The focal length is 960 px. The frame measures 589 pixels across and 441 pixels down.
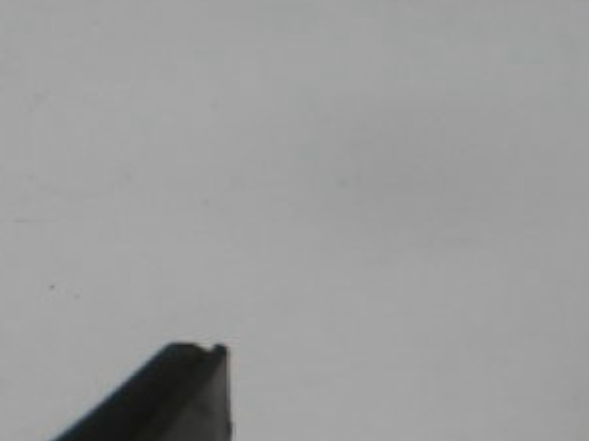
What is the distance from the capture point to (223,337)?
0.370 meters

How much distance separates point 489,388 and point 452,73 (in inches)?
6.06

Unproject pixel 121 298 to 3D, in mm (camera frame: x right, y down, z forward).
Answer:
(-65, 29, 381)

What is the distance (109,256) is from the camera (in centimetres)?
39.1

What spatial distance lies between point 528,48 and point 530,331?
0.148 meters

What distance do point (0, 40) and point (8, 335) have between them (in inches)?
5.91

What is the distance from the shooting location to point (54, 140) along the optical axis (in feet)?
1.388

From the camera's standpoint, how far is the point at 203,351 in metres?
0.116

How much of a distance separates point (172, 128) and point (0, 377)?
0.404ft

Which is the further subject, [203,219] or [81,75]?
[81,75]

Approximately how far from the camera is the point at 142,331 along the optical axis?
37.3 cm

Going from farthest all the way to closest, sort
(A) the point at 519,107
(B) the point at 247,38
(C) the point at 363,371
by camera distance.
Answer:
(B) the point at 247,38, (A) the point at 519,107, (C) the point at 363,371

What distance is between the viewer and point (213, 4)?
46.4 centimetres

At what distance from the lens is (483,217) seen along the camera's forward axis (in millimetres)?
393

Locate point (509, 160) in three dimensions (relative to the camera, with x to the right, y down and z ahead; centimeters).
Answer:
(9.2, -2.6, 40.9)

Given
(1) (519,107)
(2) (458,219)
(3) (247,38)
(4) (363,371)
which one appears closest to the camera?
(4) (363,371)

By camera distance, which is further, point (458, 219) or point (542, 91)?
point (542, 91)

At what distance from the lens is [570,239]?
38.5cm

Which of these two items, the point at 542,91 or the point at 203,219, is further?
the point at 542,91

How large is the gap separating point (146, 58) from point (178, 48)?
0.58 inches

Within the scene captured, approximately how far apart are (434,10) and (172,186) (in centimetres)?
15.4

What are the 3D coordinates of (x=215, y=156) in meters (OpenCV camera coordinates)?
(-0.033, -0.027, 0.415)

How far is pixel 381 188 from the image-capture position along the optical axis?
403 mm
